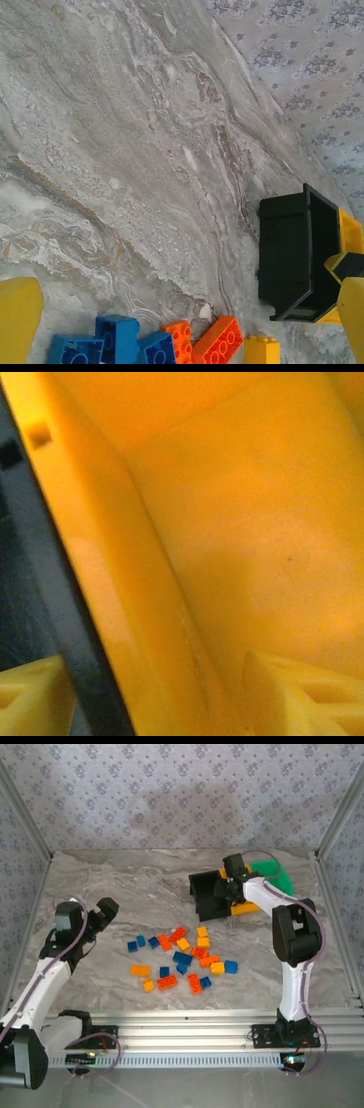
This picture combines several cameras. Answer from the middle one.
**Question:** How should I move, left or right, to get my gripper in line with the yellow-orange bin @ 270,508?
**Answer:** right

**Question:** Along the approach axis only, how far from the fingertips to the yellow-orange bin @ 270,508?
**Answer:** 2.5 inches

